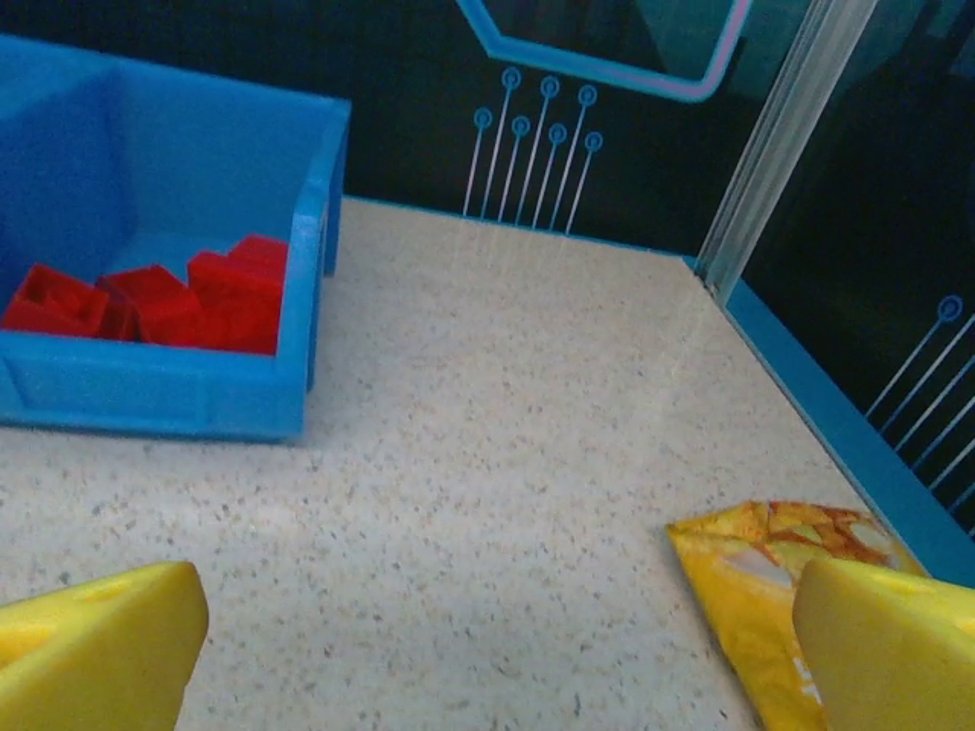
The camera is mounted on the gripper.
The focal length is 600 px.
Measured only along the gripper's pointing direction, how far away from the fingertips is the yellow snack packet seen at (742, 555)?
12.8cm
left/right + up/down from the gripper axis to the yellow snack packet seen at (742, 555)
right by 10.8cm, down by 11.3cm
